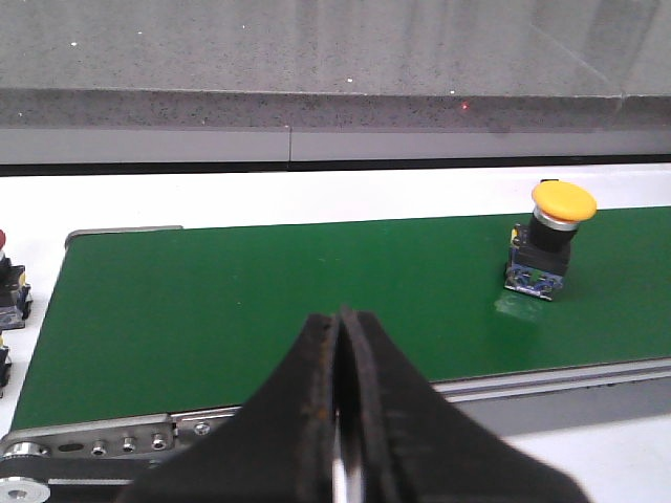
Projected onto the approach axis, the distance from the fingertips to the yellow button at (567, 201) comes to 22.2cm.
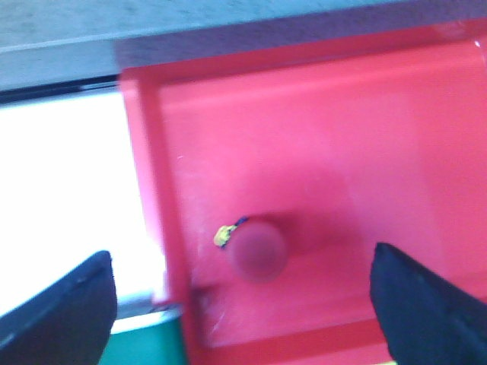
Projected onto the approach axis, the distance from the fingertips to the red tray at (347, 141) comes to 21.1cm.
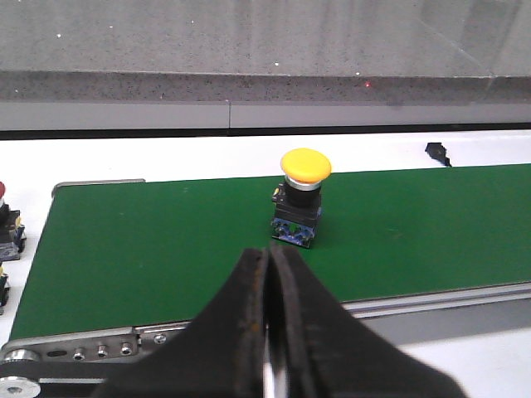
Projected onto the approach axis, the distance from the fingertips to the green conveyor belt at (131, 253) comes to 18.5cm.
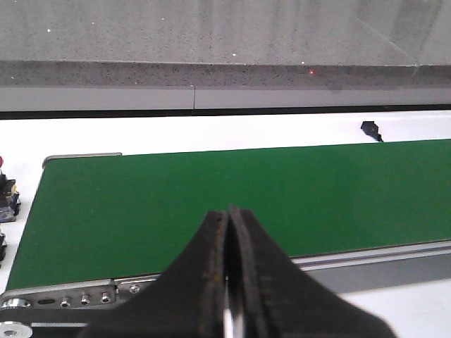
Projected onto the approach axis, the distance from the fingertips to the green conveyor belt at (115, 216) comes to 18.5cm.
